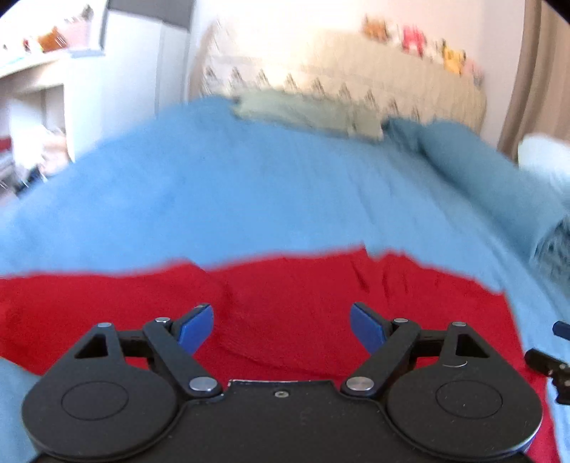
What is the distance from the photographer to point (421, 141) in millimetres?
1038

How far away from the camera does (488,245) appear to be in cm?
48.1

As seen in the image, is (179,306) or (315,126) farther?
(315,126)

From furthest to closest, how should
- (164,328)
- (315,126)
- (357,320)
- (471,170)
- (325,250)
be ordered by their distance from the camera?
1. (315,126)
2. (471,170)
3. (325,250)
4. (357,320)
5. (164,328)

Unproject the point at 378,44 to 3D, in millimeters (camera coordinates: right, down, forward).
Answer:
(539, -1155, 1101)

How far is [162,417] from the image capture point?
0.045 meters

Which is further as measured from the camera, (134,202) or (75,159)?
(75,159)

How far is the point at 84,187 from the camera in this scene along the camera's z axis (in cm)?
37.3

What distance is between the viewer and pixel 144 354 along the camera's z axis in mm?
86

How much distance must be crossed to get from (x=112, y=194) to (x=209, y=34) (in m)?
1.357

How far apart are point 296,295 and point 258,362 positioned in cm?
9.6

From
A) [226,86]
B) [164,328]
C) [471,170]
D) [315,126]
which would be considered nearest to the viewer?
[164,328]

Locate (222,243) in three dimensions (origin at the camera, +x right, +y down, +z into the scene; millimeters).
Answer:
(-81, -5, 340)

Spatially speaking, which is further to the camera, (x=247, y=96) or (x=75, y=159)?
(x=247, y=96)

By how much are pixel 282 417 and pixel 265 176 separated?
1.723ft

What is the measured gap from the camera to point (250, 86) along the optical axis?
125.8 centimetres

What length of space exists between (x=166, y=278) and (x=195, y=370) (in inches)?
8.91

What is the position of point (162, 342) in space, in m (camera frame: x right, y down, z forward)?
(-0.042, 0.033, 0.080)

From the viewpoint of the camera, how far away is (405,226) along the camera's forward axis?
0.478 m

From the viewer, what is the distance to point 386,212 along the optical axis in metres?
0.511

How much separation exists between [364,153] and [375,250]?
58.6 centimetres

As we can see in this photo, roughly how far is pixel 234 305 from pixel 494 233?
26.07 inches

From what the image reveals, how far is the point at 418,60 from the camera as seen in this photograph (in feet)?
3.682
